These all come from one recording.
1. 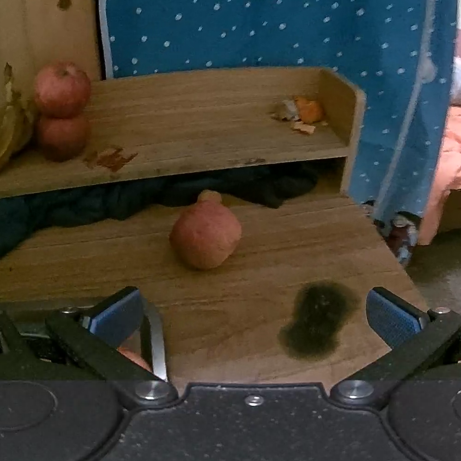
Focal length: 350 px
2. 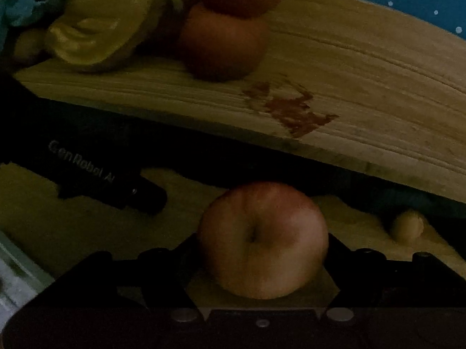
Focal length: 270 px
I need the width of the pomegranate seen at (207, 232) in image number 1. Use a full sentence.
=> The width of the pomegranate seen at (207, 232) in image number 1 is 67 mm.
